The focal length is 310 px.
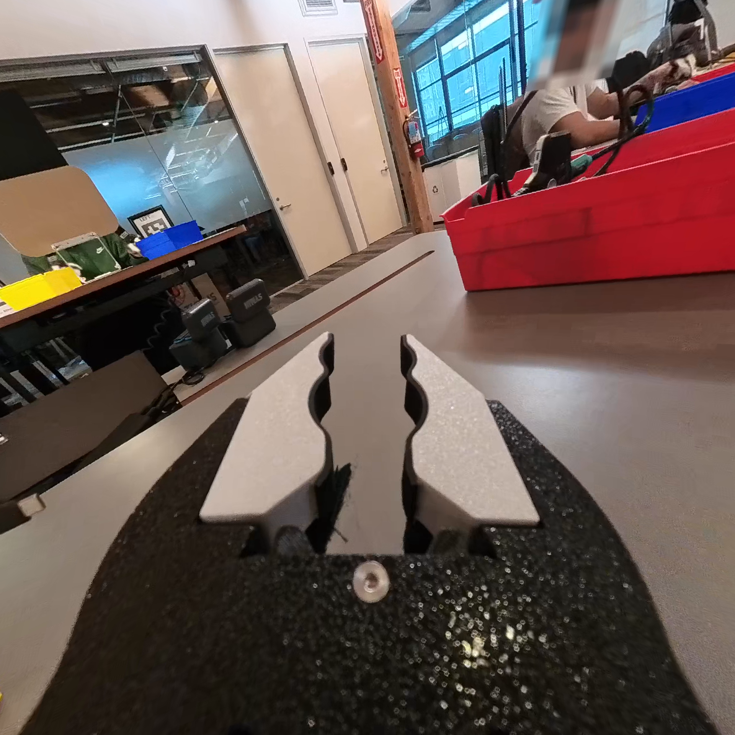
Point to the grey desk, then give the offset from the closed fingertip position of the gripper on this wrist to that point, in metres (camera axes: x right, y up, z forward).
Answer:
(577,378), offset (0.153, -0.023, 0.073)

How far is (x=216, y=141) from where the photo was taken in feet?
10.840

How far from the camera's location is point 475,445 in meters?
0.079

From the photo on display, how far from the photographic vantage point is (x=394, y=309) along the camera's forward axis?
0.447 m

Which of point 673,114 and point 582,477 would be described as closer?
point 582,477

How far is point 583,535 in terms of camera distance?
6.0cm

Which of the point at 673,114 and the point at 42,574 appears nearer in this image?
the point at 42,574

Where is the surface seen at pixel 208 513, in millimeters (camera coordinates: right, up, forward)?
(-32, -30, 63)

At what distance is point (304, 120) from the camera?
3.839 metres

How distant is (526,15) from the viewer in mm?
4004

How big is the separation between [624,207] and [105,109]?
13.645ft

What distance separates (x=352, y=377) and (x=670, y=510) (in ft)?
0.809

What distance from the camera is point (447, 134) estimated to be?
4.671 m

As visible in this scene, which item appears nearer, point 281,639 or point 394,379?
point 281,639

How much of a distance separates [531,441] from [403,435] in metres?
0.156

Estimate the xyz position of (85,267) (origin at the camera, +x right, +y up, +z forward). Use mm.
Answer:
(-1189, 421, 1298)

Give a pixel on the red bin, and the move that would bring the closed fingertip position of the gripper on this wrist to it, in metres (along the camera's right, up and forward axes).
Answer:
[588,246], offset (0.222, 0.106, 0.157)

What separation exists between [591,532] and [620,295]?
12.72 inches

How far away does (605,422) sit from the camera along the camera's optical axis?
0.189 m
